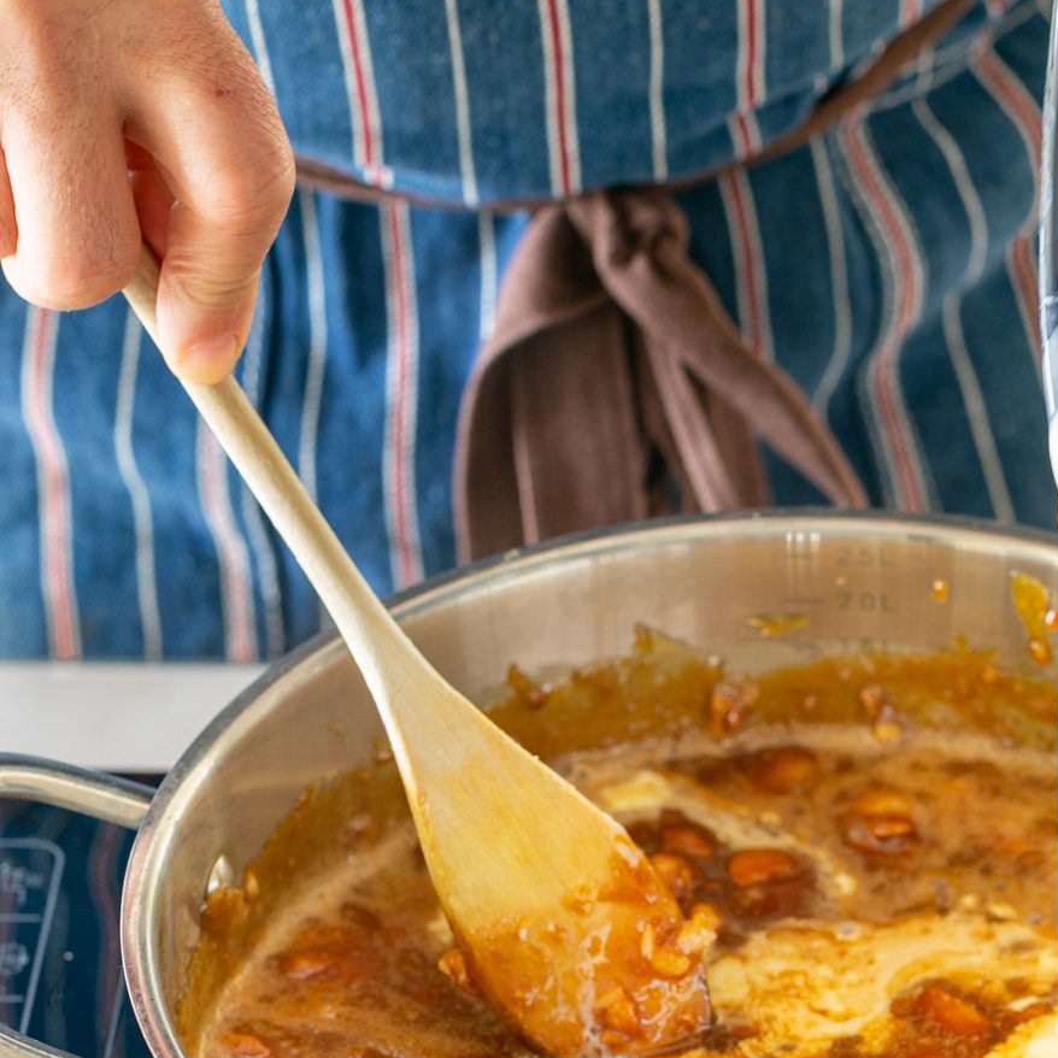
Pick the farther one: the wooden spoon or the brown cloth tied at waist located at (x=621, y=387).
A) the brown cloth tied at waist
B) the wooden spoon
A

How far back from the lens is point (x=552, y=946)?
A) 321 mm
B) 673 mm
B

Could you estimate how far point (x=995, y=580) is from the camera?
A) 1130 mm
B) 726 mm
B

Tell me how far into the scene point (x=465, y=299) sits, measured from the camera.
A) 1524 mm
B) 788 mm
B

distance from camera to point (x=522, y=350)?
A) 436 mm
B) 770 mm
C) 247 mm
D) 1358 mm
B

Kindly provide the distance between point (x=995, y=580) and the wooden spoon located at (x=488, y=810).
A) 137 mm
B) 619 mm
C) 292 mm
A

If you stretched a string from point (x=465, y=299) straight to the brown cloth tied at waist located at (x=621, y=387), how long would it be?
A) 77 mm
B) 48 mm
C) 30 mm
B

